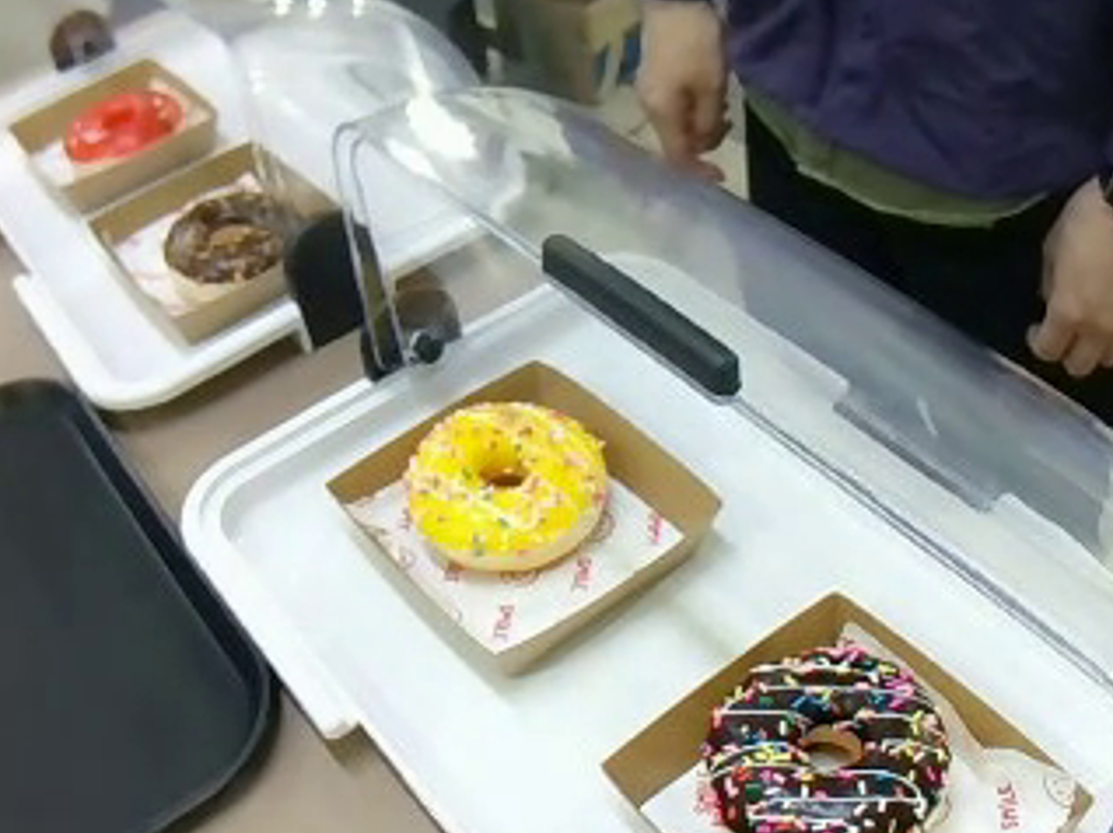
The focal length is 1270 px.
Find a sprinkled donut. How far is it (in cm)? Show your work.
Position in the image: (831, 747)
Opposite edges: (713, 790), (942, 724)
Size in the image = sqrt((942 - 713)**2 + (790 - 724)**2) = 238 px
Real size ~ 8.9 cm
Distance from the camera = focal length * real size / size in the image = 1270 * 8.9 / 238 = 47.5 cm
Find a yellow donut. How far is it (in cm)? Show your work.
Position in the image: (502, 477)
Opposite edges: (407, 488), (607, 488)
Size in the image = 607 - 407 = 200 px
Real size ~ 9.1 cm
Distance from the camera = focal length * real size / size in the image = 1270 * 9.1 / 200 = 57.8 cm
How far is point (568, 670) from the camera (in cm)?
54.0
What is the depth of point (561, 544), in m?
0.562
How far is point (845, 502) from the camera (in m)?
0.586
